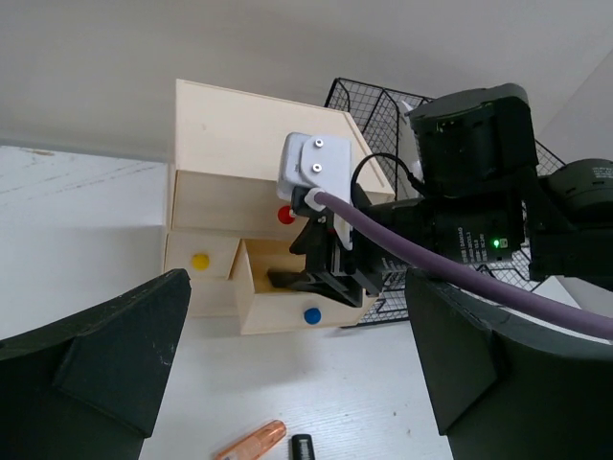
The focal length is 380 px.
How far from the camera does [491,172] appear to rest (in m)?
0.225

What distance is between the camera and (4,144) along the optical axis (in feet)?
1.961

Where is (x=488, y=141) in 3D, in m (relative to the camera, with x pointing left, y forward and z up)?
(-0.105, 0.218, 0.055)

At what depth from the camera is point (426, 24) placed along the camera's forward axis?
642mm

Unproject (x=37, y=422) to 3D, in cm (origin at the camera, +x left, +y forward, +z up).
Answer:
(4.9, 6.7, -3.4)

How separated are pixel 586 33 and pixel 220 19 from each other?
27.69 inches

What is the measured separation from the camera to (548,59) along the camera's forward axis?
755 millimetres

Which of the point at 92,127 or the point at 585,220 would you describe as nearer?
the point at 585,220

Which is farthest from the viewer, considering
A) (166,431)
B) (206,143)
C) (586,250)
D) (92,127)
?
(92,127)

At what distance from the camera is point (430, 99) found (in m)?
0.720

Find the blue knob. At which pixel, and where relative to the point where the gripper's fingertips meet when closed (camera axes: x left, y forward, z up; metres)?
(311, 314), offset (-0.009, 0.259, -0.070)

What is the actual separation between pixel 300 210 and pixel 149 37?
48.1cm

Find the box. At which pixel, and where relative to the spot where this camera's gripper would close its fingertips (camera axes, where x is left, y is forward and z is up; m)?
[249, 134], offset (0.058, 0.249, 0.123)

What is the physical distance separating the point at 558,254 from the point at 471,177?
0.221 ft

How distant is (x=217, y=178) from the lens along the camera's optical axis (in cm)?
33.9

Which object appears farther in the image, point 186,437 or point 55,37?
point 55,37

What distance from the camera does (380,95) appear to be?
2.139ft

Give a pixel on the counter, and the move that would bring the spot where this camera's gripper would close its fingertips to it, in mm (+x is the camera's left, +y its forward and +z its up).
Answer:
(57, 220), offset (351, 377, 37)

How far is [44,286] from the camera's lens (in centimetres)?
45.6

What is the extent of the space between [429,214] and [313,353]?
0.320 meters
